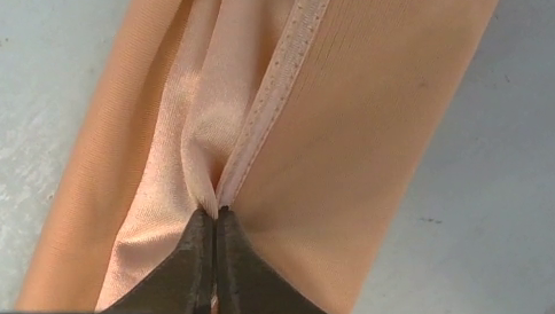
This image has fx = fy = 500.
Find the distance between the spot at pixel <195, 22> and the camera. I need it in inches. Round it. ~5 inches.
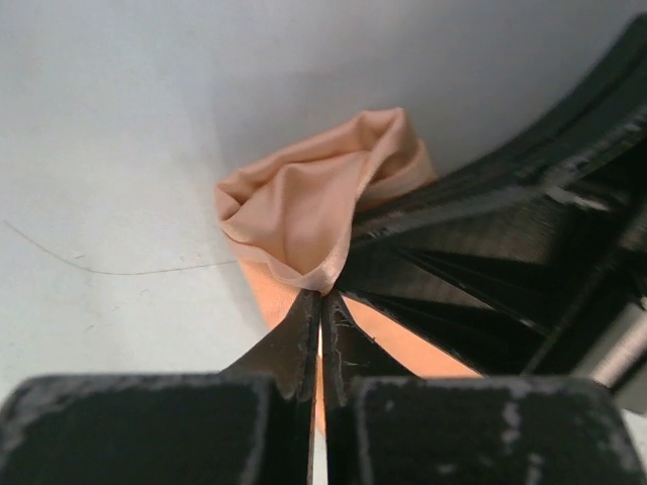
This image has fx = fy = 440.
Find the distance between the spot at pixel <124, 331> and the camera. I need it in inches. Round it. ~8 inches.
